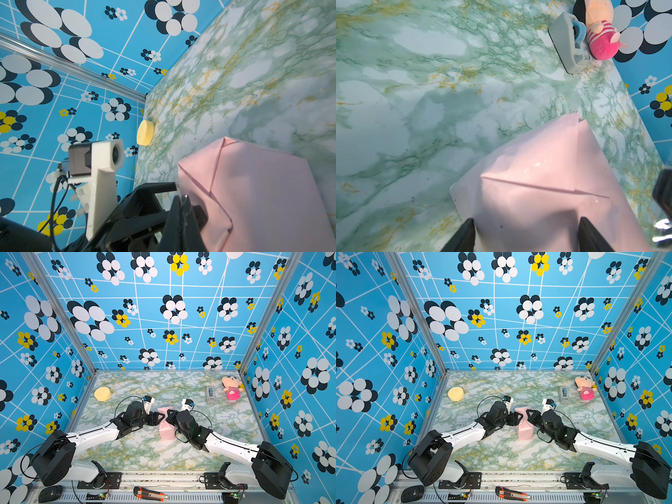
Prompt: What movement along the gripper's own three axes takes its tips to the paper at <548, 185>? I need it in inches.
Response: 0.5 inches to the right, 0.9 inches up and 0.3 inches forward, relative to the hand.

